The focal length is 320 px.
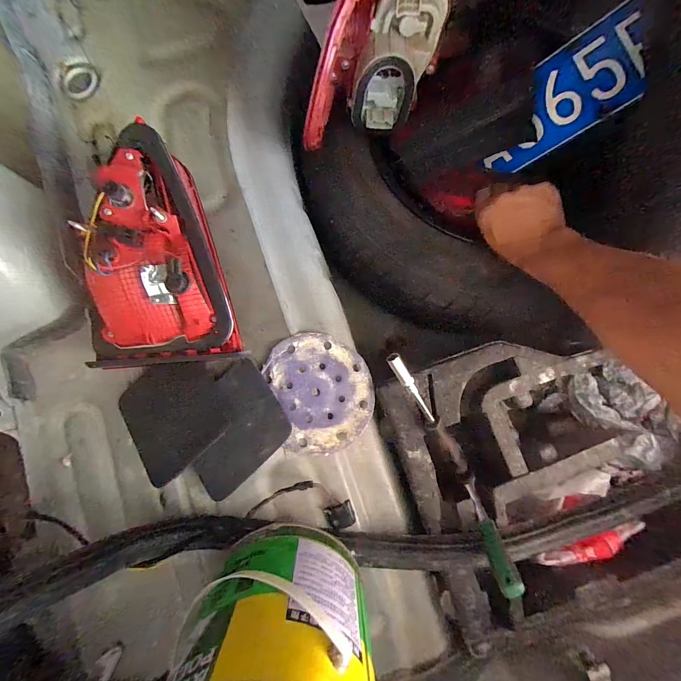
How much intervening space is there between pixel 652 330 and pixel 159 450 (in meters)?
0.46

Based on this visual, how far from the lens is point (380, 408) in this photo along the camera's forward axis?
1.308 ft

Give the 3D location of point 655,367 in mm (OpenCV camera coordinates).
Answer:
(223, 19, 228)

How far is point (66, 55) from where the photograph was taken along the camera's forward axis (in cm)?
46.1

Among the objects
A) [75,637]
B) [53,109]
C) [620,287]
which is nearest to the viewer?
[620,287]

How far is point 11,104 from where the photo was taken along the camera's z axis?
0.36 meters

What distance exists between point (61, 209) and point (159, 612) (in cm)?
50.7

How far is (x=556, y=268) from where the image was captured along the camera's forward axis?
32.6cm

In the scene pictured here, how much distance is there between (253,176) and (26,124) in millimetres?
255

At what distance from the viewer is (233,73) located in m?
0.44

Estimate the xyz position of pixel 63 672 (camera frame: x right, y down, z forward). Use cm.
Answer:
(-27.1, 32.5, 31.5)

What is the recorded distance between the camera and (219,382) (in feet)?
1.22

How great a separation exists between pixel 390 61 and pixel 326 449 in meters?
0.44

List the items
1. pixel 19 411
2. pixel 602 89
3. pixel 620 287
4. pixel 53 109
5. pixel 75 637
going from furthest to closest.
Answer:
1. pixel 602 89
2. pixel 53 109
3. pixel 19 411
4. pixel 75 637
5. pixel 620 287

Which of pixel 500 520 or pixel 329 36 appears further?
pixel 500 520

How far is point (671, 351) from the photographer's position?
0.22 m

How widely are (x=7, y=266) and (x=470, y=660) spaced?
63.0cm

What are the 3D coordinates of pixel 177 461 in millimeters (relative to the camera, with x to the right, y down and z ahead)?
(-180, 134, 357)

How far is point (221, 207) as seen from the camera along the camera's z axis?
40.8 centimetres

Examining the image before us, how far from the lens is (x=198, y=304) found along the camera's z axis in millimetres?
330

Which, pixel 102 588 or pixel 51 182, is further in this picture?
pixel 51 182

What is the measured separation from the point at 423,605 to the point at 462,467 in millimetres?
165

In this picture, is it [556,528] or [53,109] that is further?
[53,109]
